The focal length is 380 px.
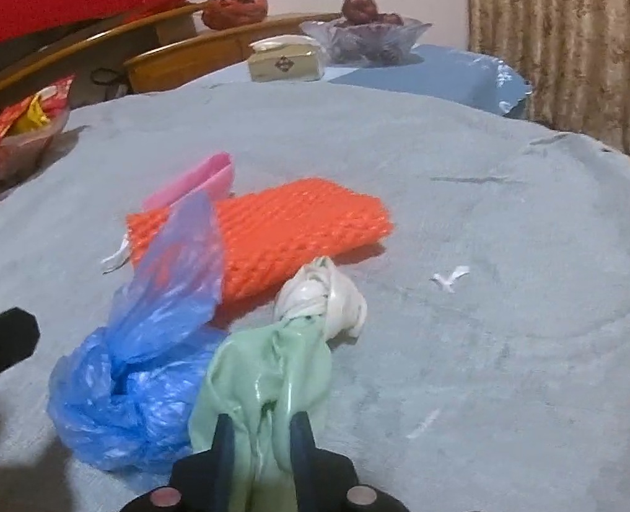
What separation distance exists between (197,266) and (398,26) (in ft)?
2.220

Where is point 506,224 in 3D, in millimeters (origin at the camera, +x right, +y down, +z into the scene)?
(134, -27, 244)

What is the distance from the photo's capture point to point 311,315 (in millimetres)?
153

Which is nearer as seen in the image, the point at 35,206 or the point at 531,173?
the point at 531,173

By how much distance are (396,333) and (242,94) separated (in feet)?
1.594

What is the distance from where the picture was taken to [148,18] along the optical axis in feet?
3.246

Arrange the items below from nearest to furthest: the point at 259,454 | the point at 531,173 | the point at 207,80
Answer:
the point at 259,454, the point at 531,173, the point at 207,80

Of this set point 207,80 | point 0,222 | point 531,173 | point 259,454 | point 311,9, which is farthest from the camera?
point 311,9

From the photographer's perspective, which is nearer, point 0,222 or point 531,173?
point 531,173

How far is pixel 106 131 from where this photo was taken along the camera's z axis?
560 millimetres

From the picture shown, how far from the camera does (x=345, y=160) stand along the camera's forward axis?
0.332m

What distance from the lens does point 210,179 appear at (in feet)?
0.834

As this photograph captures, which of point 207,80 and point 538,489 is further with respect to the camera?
point 207,80

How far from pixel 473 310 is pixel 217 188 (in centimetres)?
18.4

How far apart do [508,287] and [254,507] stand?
176mm

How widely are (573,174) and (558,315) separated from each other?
0.648 ft

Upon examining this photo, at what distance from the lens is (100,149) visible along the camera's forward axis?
485mm

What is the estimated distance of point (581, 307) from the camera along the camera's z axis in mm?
181

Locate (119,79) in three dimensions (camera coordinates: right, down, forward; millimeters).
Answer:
(-764, -778, 1313)

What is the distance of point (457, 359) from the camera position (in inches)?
6.56

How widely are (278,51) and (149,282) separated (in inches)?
22.33

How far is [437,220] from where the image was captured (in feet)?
0.827

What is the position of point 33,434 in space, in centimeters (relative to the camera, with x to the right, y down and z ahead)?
(-15.0, 9.0, 14.5)
